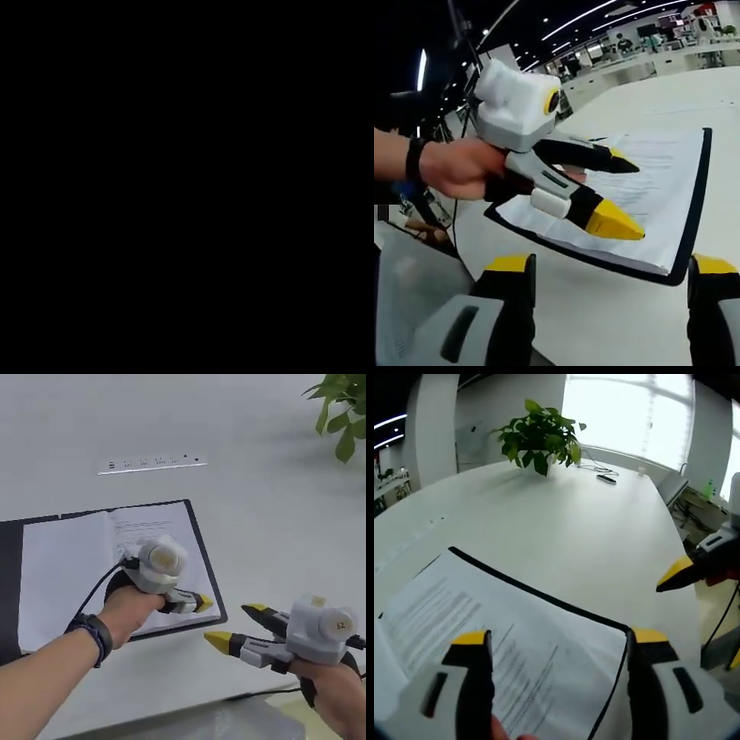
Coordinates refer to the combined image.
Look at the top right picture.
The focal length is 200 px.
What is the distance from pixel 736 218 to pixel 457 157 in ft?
0.99

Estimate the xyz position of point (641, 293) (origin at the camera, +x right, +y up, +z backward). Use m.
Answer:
(0.075, -0.110, -0.160)

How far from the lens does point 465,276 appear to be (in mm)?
346

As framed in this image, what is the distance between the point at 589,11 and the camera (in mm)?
3869

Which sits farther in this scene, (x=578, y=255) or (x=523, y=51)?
(x=523, y=51)

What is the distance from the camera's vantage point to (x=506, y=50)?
4.16 meters

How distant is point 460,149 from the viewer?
182 millimetres

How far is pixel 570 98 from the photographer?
9.458 ft

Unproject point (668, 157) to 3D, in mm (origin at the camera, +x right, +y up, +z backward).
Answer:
(181, 42, -287)

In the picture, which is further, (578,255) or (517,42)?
(517,42)

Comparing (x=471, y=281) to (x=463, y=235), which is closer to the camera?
(x=471, y=281)

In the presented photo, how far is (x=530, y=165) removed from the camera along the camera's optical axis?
169 mm

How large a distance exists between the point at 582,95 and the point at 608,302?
2.91 meters

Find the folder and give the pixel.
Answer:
(666, 187)

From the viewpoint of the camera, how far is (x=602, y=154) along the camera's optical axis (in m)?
0.23

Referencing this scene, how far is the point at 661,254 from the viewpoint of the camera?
6.60 inches

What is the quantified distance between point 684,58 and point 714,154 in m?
2.16

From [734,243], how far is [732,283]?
12.9 centimetres
